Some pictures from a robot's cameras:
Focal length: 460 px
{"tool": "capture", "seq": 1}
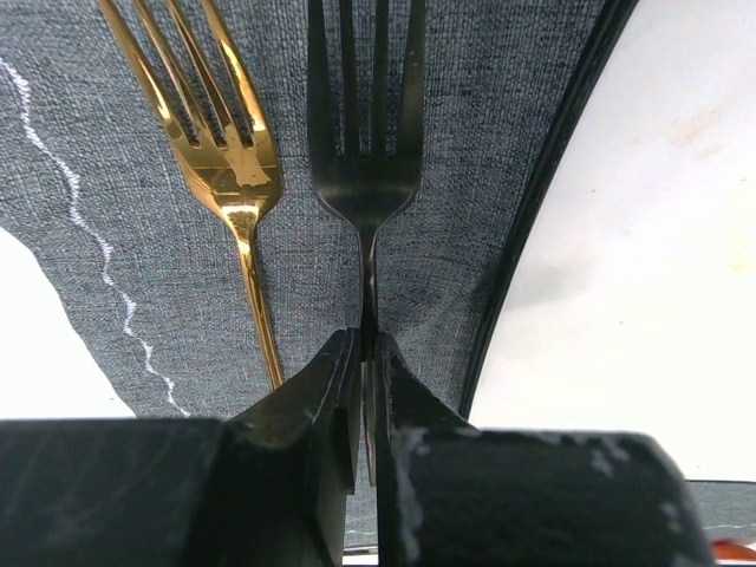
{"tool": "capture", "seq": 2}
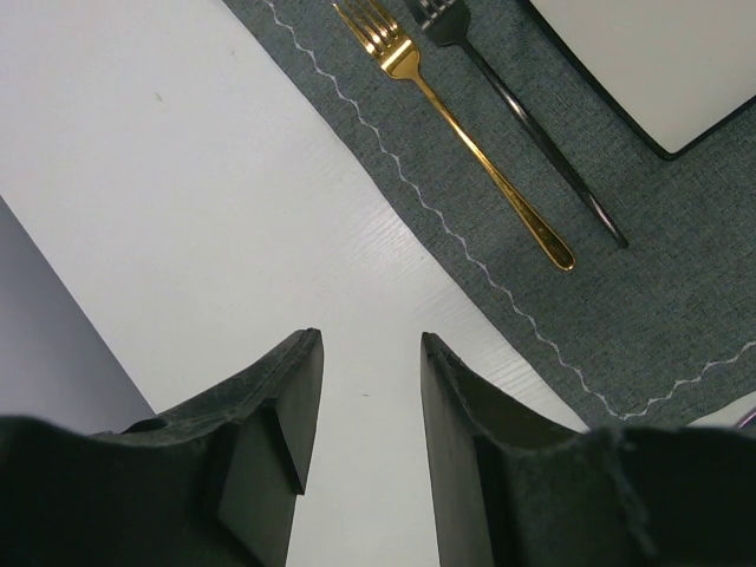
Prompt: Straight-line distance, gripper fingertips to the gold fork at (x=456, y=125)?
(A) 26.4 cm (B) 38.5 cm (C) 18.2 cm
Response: C

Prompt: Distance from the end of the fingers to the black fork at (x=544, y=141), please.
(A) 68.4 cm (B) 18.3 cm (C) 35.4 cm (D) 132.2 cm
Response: B

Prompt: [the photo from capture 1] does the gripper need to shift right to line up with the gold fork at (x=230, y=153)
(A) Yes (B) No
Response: B

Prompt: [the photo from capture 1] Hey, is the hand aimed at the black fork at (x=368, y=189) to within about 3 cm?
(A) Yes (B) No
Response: B

